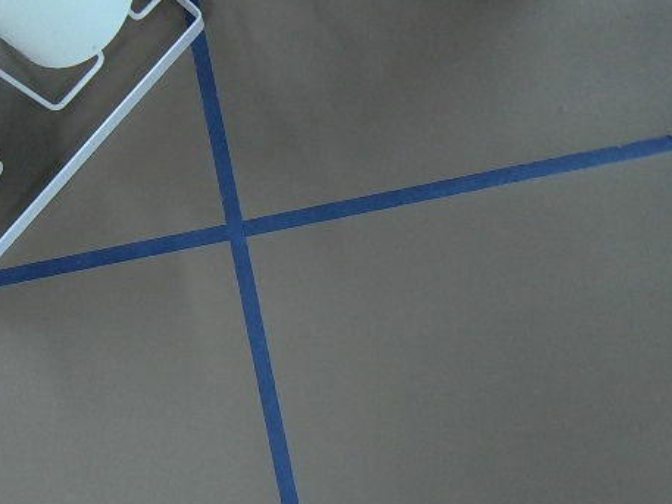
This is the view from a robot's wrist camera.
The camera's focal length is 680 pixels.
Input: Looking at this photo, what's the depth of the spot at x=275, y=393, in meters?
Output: 0.398 meters.
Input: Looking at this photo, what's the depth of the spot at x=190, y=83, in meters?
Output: 0.420 meters.
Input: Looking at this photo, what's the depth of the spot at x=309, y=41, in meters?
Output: 0.428 meters.
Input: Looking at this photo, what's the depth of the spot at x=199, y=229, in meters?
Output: 0.408 meters.
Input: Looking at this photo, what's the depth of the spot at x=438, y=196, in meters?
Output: 0.419 meters.
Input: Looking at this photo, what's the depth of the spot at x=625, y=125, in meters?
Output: 0.430 meters.
